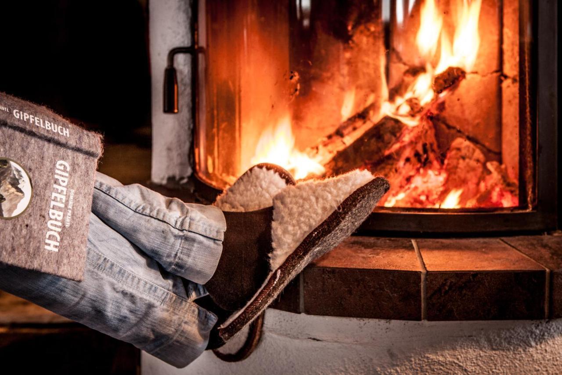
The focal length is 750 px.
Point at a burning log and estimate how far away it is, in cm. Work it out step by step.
Location: (367, 147)
Edge pixels: (326, 174), (402, 122)
Size in pixels = sqrt((402 - 326)**2 + (174 - 122)**2) = 92 px
Real size ~ 13.6 cm
Depth = focal length * real size / size in pixels = 750 * 13.6 / 92 = 110.9 cm
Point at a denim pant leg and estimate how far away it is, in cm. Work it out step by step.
Location: (163, 226)
Edge pixels: (94, 189), (220, 256)
Size in pixels = sqrt((220 - 94)**2 + (256 - 189)**2) = 143 px
Real size ~ 16.4 cm
Depth = focal length * real size / size in pixels = 750 * 16.4 / 143 = 86.0 cm
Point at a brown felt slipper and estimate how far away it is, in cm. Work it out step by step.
Location: (300, 232)
Edge pixels: (207, 347), (359, 171)
Size in pixels = sqrt((359 - 207)**2 + (347 - 171)**2) = 233 px
Real size ~ 27.6 cm
Depth = focal length * real size / size in pixels = 750 * 27.6 / 233 = 88.8 cm
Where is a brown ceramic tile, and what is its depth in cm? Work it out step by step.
Location: (480, 281)
Edge pixels: (426, 268), (543, 293)
Size in pixels = sqrt((543 - 426)**2 + (293 - 268)**2) = 120 px
Real size ~ 14.6 cm
Depth = focal length * real size / size in pixels = 750 * 14.6 / 120 = 91.2 cm
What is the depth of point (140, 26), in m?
1.449
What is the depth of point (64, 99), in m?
1.460
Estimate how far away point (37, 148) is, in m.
0.756
